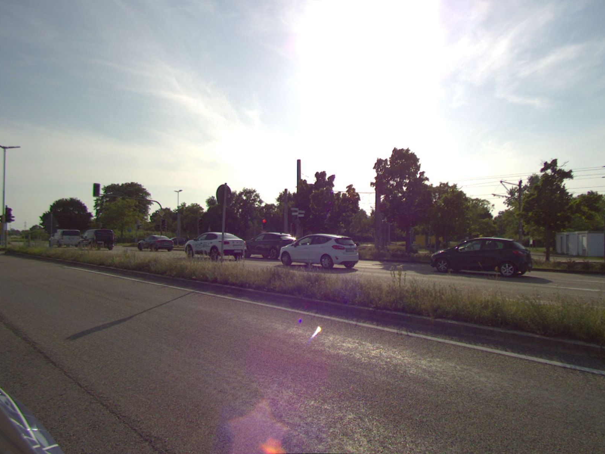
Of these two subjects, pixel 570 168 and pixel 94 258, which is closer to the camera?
pixel 94 258

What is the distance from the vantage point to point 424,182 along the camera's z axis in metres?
29.6

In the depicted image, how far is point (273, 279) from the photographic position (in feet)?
28.7

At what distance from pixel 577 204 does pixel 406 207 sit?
40.0 feet

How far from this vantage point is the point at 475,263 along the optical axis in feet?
47.2

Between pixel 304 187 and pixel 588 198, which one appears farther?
pixel 304 187

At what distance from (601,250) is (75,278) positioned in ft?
156

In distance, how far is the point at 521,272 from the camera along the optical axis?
520 inches

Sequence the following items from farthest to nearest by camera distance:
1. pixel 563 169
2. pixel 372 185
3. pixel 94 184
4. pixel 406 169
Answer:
1. pixel 94 184
2. pixel 372 185
3. pixel 406 169
4. pixel 563 169

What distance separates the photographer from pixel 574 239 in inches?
1721

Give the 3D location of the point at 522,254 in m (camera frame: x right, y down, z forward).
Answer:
(8.02, 0.95, 13.38)

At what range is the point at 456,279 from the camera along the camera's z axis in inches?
472

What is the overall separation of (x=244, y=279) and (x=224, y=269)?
4.42 ft

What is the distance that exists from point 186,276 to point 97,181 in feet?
111

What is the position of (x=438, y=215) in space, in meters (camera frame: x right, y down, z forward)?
(8.77, -0.71, 23.85)

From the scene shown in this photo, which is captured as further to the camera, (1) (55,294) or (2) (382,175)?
(2) (382,175)

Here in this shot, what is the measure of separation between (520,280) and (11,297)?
13917 mm

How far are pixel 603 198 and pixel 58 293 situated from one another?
26.6 m

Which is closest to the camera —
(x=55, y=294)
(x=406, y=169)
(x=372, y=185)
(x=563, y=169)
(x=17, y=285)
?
(x=55, y=294)

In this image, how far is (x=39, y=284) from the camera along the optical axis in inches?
417

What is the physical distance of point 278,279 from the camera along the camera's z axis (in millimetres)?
8810

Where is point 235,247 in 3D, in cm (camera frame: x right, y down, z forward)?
(-360, 109, 2063)

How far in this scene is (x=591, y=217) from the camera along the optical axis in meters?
21.3
